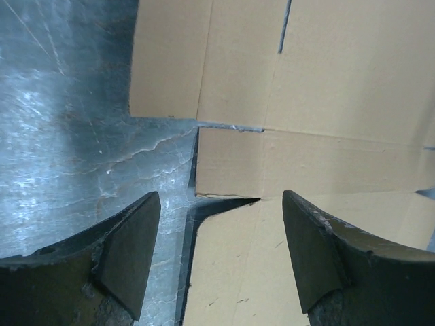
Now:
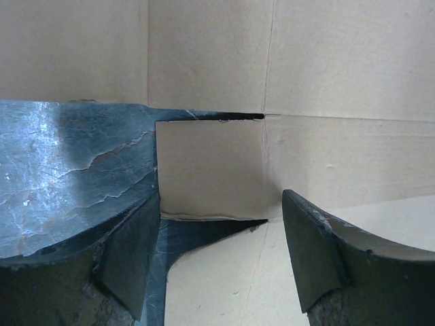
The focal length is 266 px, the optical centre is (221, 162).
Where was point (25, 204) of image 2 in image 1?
[108, 172]
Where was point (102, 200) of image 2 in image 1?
[159, 174]
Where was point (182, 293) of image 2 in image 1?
[205, 254]
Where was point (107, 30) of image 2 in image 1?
[179, 55]
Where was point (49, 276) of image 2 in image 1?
on the gripper
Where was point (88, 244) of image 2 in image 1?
on the gripper
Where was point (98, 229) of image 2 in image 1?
on the gripper
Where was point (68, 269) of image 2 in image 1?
on the gripper
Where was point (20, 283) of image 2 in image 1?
on the gripper
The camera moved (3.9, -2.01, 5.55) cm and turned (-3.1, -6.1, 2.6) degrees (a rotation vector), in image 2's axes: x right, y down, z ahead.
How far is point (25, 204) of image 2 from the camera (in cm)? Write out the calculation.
In image 1: (108, 172)
Lens distortion: small
Corrected for the turn = (108, 172) rotated by (3.1, 6.1, -2.6) degrees = (140, 162)
Parallax in x = 140 - 25 = 115 px
Pixels from centre = 140 - 221 = -81 px
Depth = (focal length * move right - pixels from centre * move ahead) / parallax = (266 * 3.9 - (-81) * 5.55) / 115 = (1037.4 - (-449.55)) / 115 = 1486.95 / 115 = 12.9 cm
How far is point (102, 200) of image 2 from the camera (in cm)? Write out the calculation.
In image 1: (159, 174)
Lens distortion: small
Corrected for the turn = (159, 174) rotated by (3.1, 6.1, -2.6) degrees = (189, 162)
Parallax in x = 189 - 102 = 87 px
Pixels from centre = 189 - 221 = -32 px
Depth = (focal length * move right - pixels from centre * move ahead) / parallax = (266 * 3.9 - (-32) * 5.55) / 87 = (1037.4 - (-177.6)) / 87 = 1215 / 87 = 14.0 cm
